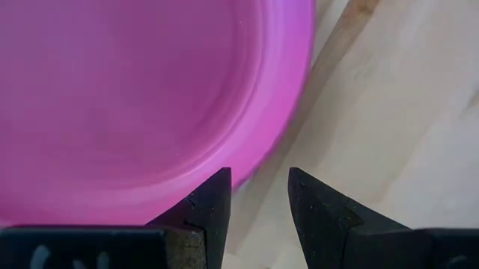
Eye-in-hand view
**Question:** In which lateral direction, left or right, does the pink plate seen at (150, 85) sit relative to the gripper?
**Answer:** Left.

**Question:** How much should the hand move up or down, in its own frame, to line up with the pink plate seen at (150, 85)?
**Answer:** 3.7 centimetres up.

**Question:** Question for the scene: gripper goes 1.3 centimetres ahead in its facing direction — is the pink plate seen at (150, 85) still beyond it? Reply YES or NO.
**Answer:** YES.

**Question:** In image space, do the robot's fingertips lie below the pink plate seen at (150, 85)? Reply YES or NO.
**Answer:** YES.

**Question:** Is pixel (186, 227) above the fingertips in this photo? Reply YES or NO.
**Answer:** NO.

